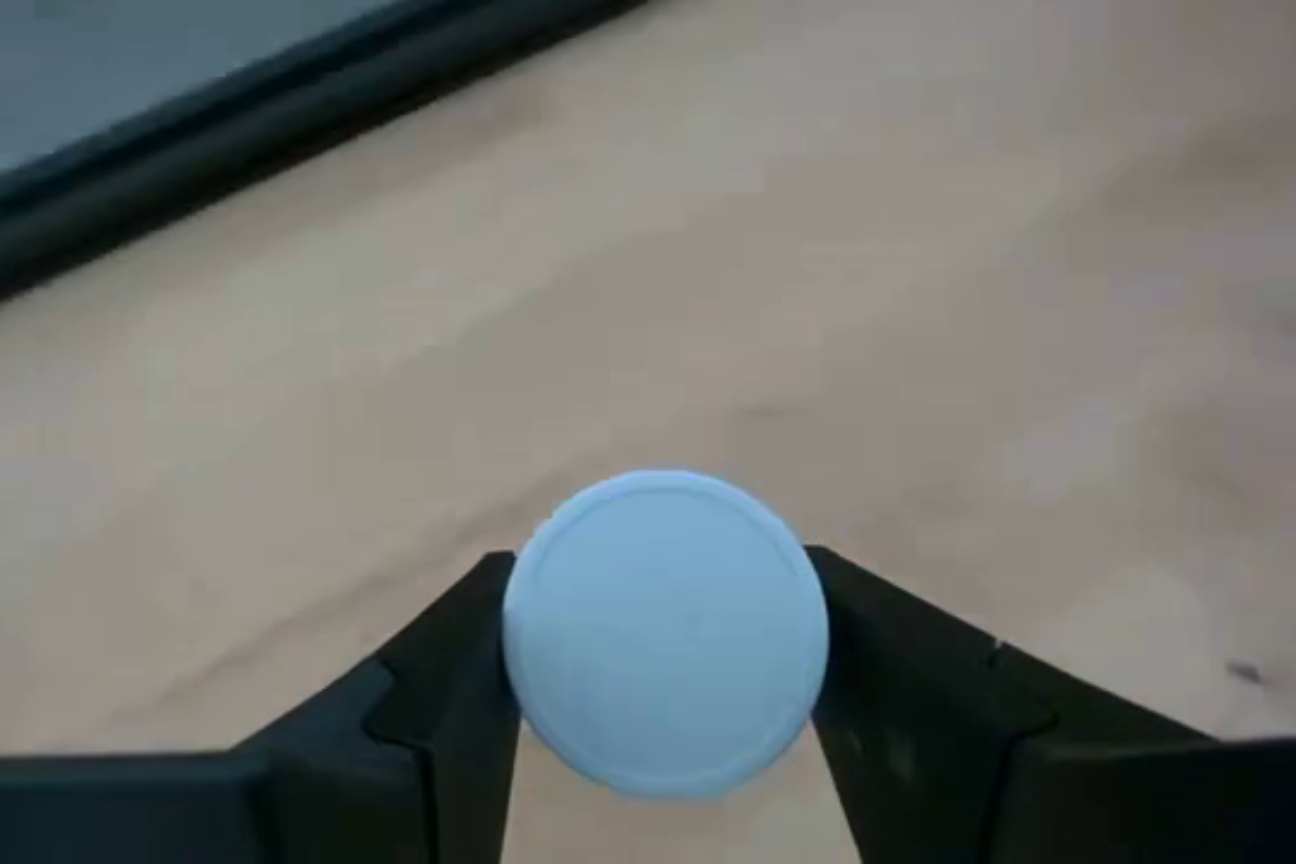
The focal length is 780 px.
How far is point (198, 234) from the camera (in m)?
0.21
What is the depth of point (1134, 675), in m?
0.19
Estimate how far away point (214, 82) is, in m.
0.21
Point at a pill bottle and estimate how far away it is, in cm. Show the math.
Position in the image: (668, 630)
Edge pixels: (666, 471), (666, 798)
Size in the image = 798 - 471 = 327 px
True size ≈ 3.5 cm
Depth = focal length * true size / size in the image = 780 * 3.5 / 327 = 8.3 cm
